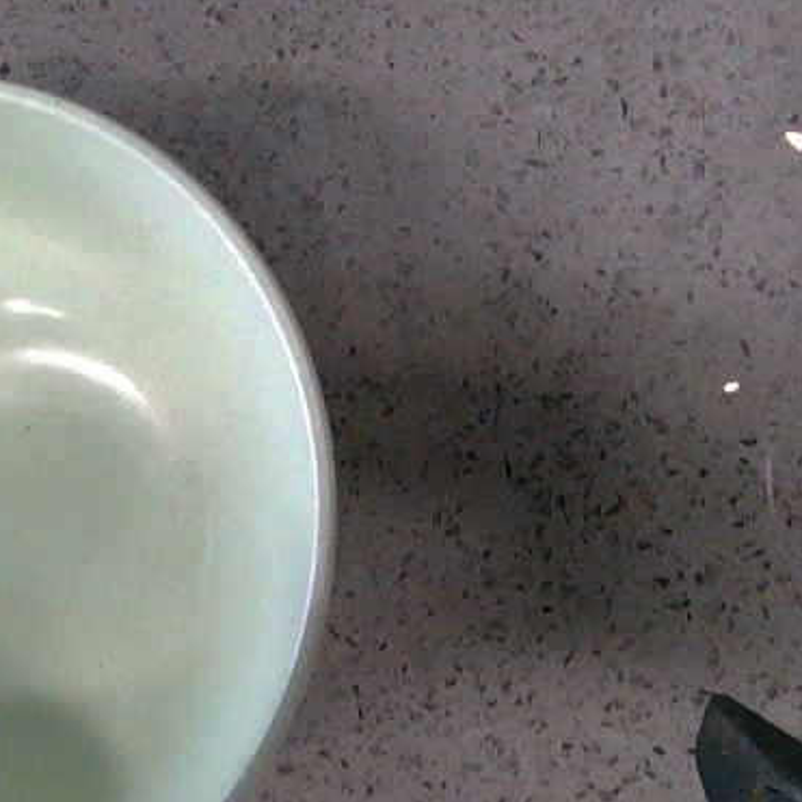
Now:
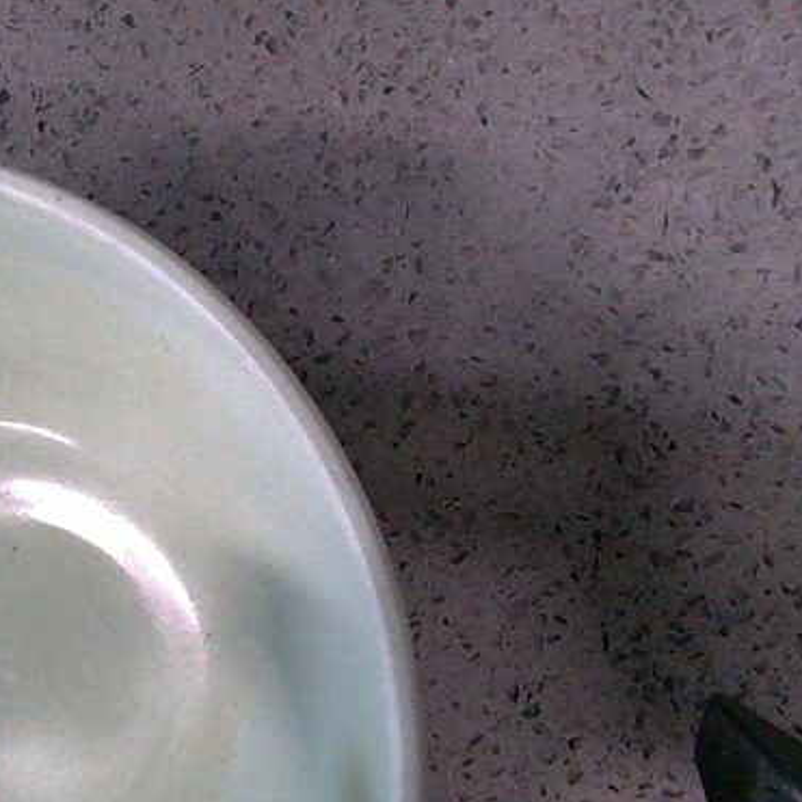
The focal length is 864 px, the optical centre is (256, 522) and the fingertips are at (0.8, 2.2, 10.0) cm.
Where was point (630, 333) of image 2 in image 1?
[515, 225]
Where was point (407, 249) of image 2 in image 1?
[335, 170]
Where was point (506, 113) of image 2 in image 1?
[409, 58]
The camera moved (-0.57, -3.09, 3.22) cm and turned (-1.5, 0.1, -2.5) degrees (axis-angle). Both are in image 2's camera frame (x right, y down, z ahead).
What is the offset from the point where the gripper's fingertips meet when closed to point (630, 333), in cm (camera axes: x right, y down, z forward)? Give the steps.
In image 1: (515, 225)
Lens distortion: small
Corrected for the turn = (515, 225) rotated by (1.5, -0.1, 2.5) degrees = (529, 211)
Disparity in y = 211 - 333 = -122 px
Pixels from centre = 211 - 522 = -311 px
Depth = (focal length * move down - pixels from centre * move ahead) / disparity = (864 * (-3.09) - (-311) * 3.22) / (-122) = (-2669.76 - (-1001.42)) / (-122) = -1668.34 / (-122) = 13.7 cm
Right of the camera = (x - centre x) * depth / focal length = (630 - 256) * 13.7 / 864 = 5.9 cm
Down from the camera = (y - centre y) * depth / focal length = (333 - 522) * 13.7 / 864 = -3.0 cm
From the fingertips = (right, down, depth) - fingertips = (5.9, -3.0, 13.7) - (0.8, 2.2, 10.0) = (5.1, -5.2, 3.7) cm
Between the fingers? no
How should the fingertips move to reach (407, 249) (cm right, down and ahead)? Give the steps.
In image 1: (335, 170)
Lens distortion: small
Corrected for the turn = (335, 170) rotated by (1.5, -0.1, 2.5) degrees = (350, 147)
Disparity in y = 147 - 249 = -102 px
Pixels from centre = 147 - 522 = -375 px
Depth = (focal length * move down - pixels from centre * move ahead) / disparity = (864 * (-3.09) - (-375) * 3.22) / (-102) = (-2669.76 - (-1207.5)) / (-102) = -1462.26 / (-102) = 14.3 cm
Right of the camera = (x - centre x) * depth / focal length = (407 - 256) * 14.3 / 864 = 2.5 cm
Down from the camera = (y - centre y) * depth / focal length = (249 - 522) * 14.3 / 864 = -4.5 cm
From the fingertips = (right, down, depth) - fingertips = (2.5, -4.5, 14.3) - (0.8, 2.2, 10.0) = (1.7, -6.7, 4.3) cm
Between the fingers? no
